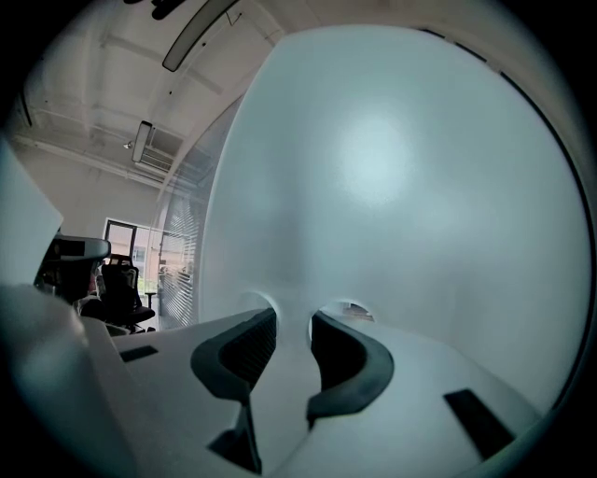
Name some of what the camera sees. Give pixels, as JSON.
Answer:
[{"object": "frosted pane", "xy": [392, 178]}]

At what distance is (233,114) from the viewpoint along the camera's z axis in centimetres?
75.6

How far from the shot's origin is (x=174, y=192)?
4.026ft

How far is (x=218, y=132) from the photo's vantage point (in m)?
0.82

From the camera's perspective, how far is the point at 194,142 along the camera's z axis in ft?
4.10

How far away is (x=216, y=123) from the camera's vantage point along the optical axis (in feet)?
3.08

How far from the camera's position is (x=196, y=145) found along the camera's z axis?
1163 mm

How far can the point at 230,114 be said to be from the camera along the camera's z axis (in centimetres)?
79.2
